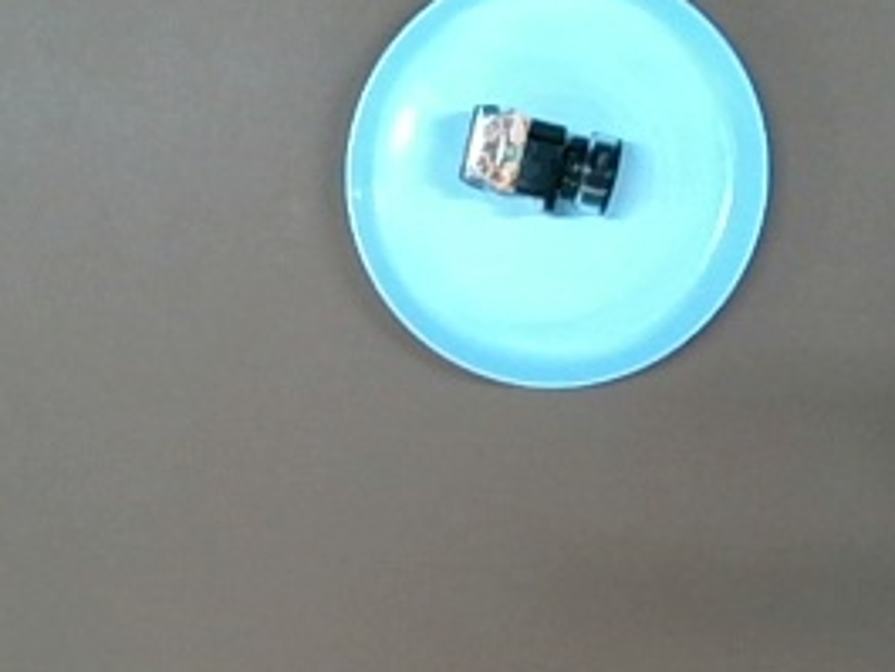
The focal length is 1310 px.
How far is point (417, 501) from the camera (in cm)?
62.6
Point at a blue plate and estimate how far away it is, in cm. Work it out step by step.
Location: (538, 298)
Endpoints: (346, 173), (768, 173)
Apparent span = 768 - 346 = 422 px
Real span ≈ 18.6 cm
Depth = focal length * real span / apparent span = 1310 * 18.6 / 422 = 57.7 cm
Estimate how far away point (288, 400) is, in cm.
61.9
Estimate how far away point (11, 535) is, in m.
0.636
